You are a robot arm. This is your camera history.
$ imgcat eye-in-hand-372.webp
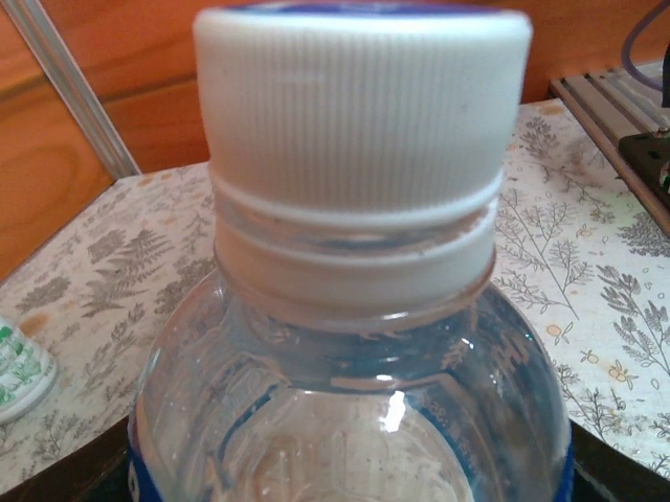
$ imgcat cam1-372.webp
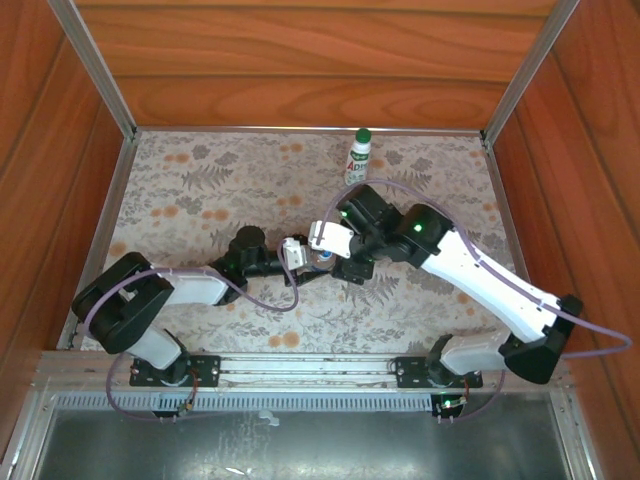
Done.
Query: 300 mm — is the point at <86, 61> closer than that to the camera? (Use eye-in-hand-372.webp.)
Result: No
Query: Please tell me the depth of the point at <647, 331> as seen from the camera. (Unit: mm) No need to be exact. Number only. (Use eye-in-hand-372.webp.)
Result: 245
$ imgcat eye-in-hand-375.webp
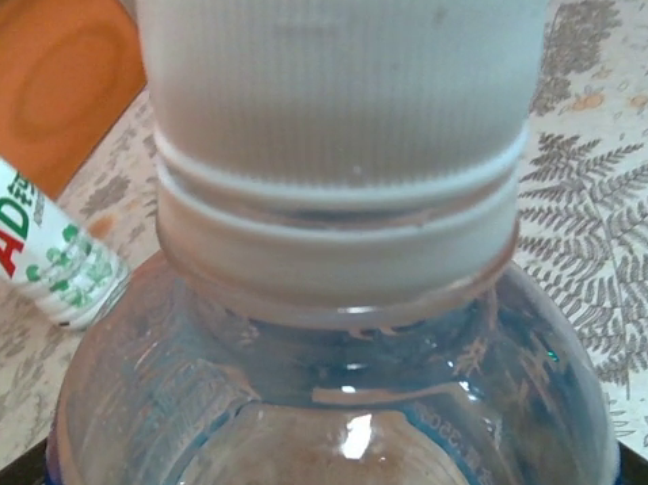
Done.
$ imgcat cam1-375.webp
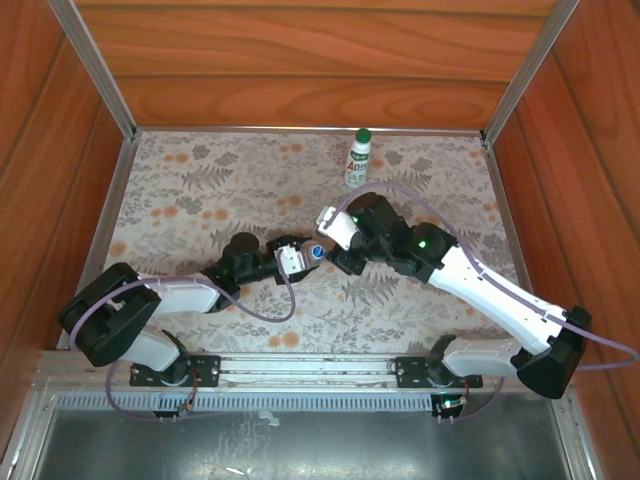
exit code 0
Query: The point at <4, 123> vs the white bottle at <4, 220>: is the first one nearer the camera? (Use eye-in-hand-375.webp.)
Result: No
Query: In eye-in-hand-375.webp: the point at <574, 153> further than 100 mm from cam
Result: Yes
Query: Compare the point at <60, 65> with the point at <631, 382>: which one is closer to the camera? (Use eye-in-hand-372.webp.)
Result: point at <631, 382>
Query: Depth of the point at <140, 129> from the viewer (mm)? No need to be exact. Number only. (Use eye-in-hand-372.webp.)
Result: 714
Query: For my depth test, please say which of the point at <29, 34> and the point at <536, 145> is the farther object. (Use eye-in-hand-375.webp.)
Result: point at <29, 34>
